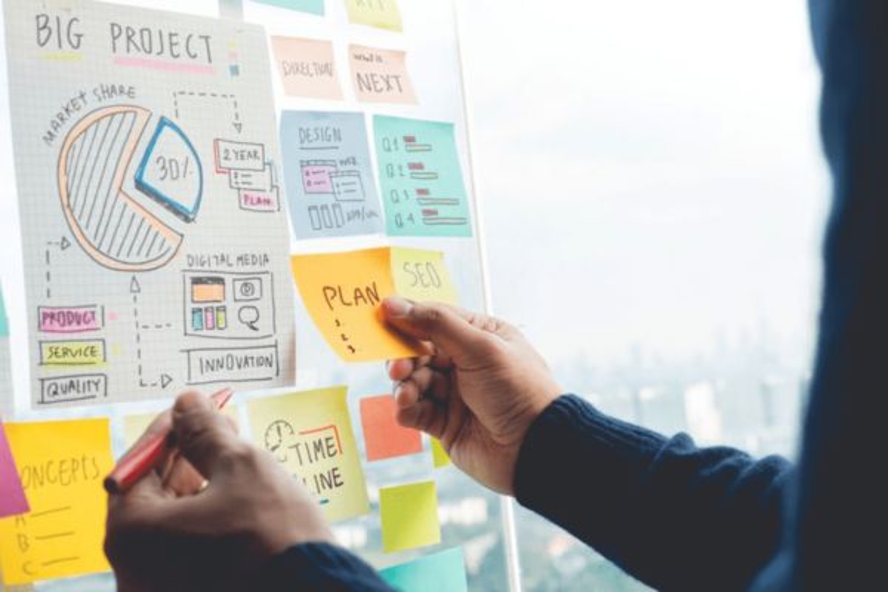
Input: The blue sticky note at (329, 175) — depth?
Output: Roughly 995 mm.
Input: Distance of the blue sticky note at (329, 175) relative to the pink sticky note at (381, 76)?
Output: I'd say 91 mm.
Input: Compare the depth of the surface at (82, 173) and the pink sticky note at (381, 76). Which is farther?
Output: The pink sticky note at (381, 76), by depth.
